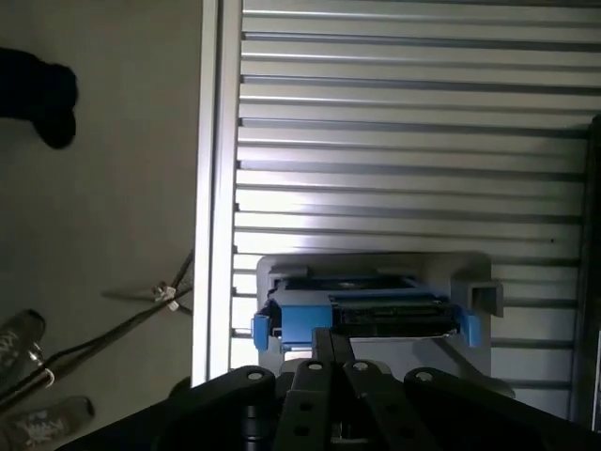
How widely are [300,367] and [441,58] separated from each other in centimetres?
33.2

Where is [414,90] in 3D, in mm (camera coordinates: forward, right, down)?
(342, 106, -129)

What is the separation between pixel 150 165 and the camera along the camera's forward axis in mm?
1156

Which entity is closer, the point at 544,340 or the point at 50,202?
the point at 544,340

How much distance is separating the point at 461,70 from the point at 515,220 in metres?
0.15

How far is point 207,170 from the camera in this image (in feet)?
1.14

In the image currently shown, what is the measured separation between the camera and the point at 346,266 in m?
0.34

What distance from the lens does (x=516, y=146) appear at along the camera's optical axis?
0.34 m

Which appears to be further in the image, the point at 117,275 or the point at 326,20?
the point at 117,275

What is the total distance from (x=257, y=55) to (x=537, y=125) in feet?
0.88

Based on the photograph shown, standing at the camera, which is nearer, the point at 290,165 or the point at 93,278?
the point at 290,165

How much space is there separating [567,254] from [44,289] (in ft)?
4.51

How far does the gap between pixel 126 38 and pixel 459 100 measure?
116.6 centimetres

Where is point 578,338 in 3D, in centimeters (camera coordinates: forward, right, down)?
(34.0, 25.8, 10.0)

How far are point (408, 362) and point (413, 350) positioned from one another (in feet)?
0.04

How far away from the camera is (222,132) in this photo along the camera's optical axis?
34.9 centimetres

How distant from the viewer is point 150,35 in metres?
1.15

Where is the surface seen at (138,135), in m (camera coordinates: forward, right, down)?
(1.155, -0.504, -0.297)

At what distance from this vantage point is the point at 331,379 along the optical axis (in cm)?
10.2

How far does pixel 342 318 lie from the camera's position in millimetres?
197

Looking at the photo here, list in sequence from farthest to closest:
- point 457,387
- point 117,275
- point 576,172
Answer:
point 117,275 > point 576,172 > point 457,387

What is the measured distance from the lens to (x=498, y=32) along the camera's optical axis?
33.8 cm

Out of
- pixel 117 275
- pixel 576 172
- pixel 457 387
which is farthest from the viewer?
pixel 117 275
